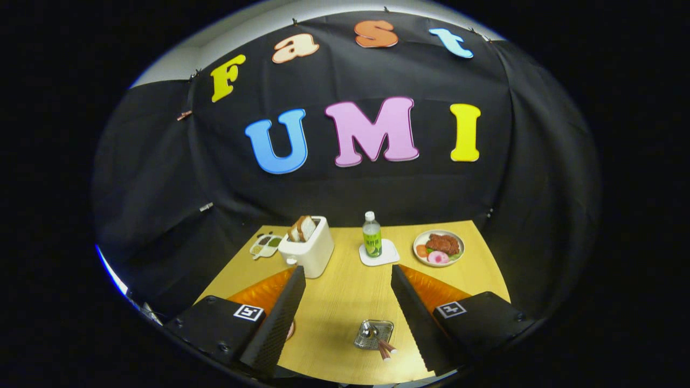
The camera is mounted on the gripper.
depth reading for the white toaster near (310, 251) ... 53 cm
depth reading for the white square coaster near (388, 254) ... 63 cm
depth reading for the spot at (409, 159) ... 73 cm
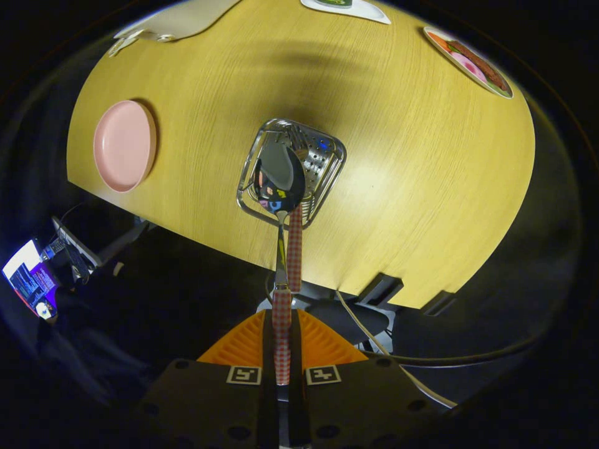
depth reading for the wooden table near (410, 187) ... 24 cm
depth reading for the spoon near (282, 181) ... 14 cm
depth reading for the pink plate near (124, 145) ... 26 cm
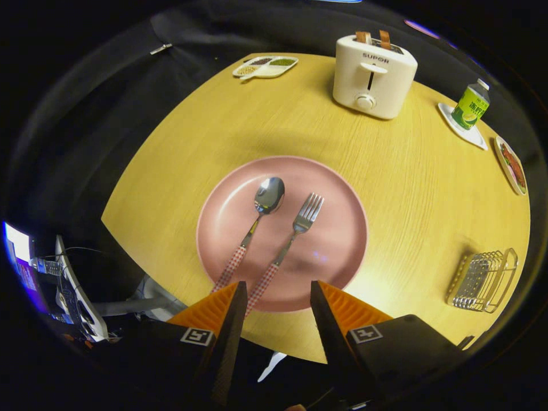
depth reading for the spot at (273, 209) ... 24 cm
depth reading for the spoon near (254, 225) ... 24 cm
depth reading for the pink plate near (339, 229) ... 22 cm
